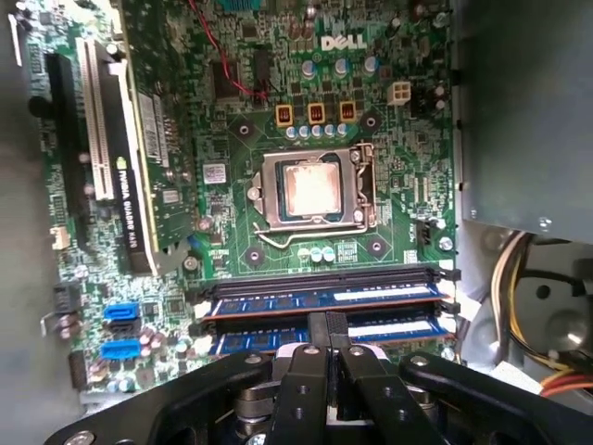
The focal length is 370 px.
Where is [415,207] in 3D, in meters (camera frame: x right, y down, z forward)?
(0.072, -0.012, 0.224)

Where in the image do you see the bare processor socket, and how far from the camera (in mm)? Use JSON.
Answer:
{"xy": [315, 190], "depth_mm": 216}

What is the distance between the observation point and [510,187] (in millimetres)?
183

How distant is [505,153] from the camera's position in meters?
0.184

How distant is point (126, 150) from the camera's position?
147 mm

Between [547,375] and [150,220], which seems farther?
[547,375]

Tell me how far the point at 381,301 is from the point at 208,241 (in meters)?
0.108

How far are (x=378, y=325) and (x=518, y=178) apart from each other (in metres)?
0.106

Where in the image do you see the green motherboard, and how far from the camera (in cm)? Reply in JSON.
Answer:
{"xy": [221, 222], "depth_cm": 22.1}

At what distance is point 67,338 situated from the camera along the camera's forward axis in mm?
222

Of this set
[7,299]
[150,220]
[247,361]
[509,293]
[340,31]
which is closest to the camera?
[247,361]

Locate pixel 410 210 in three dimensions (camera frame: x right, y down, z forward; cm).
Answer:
(7.0, -1.0, 22.4)

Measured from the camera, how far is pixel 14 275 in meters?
0.187

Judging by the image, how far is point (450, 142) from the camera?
22.0 centimetres

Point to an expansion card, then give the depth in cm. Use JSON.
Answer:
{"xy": [140, 157], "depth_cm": 14.6}

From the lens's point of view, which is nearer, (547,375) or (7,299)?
(7,299)

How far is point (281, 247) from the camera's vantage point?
22.1 cm

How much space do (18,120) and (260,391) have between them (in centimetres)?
20.0

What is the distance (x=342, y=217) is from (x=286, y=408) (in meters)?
0.145

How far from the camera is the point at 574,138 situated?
0.140 meters
